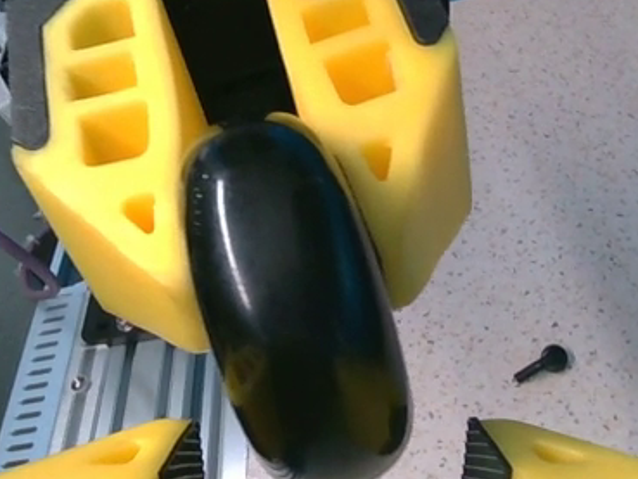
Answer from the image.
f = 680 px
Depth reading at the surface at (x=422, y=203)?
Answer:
Approx. 9.3 centimeters
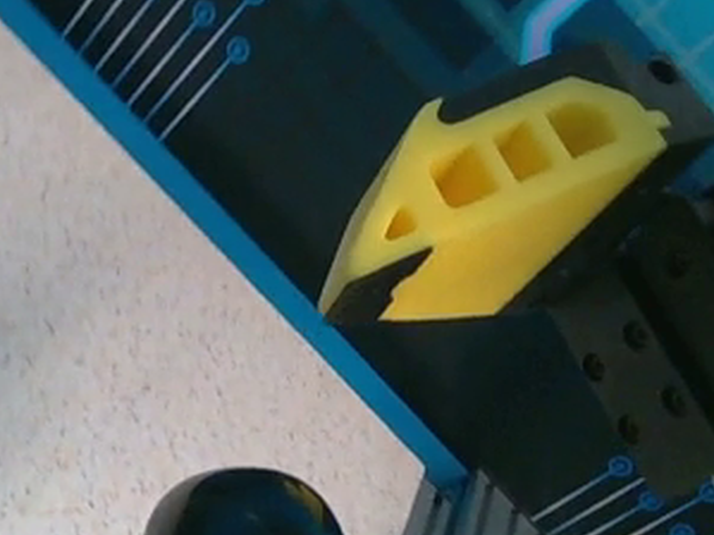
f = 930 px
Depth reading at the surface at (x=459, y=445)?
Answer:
Approx. 75.5 centimeters
